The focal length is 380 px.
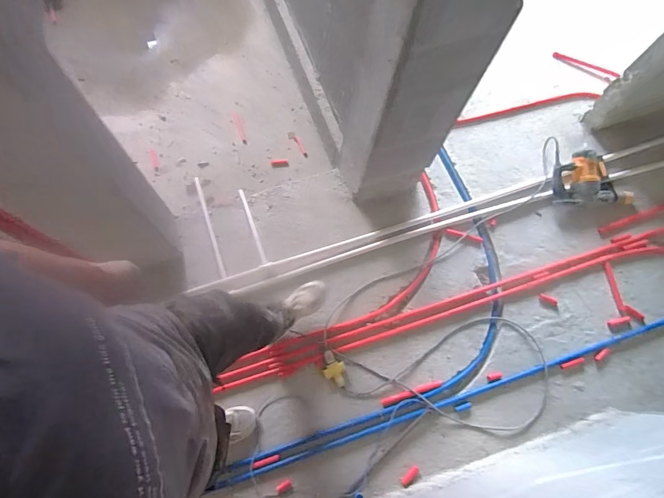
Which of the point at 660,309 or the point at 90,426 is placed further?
the point at 660,309

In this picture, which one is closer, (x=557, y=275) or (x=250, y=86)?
(x=557, y=275)

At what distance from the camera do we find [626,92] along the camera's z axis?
5.668 ft

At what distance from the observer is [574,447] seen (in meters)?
1.289

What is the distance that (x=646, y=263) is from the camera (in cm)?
172.1

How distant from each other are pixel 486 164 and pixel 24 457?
191.2 cm

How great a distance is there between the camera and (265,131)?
2.197m

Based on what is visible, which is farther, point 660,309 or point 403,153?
point 660,309

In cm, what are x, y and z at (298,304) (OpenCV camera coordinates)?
(-12.9, 20.4, 140.5)

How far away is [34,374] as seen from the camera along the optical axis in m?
0.211

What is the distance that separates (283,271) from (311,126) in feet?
3.016

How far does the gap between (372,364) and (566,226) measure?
1.029 m

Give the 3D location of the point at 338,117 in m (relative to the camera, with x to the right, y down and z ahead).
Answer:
(0.024, -0.649, 1.896)

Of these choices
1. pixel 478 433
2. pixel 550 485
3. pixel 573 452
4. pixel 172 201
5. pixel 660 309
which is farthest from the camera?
pixel 172 201

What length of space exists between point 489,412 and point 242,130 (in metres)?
1.871

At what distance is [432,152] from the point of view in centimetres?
149.0

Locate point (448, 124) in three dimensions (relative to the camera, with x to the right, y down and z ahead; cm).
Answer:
(38.3, -41.6, 132.3)

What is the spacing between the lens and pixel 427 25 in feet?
3.045

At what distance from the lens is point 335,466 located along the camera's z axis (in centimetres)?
137.2

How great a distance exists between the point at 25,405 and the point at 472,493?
50.65 inches

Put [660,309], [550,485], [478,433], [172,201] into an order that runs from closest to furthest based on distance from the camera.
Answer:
[550,485] → [478,433] → [660,309] → [172,201]

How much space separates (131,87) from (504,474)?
104.25 inches

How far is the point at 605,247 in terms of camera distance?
171.6 cm
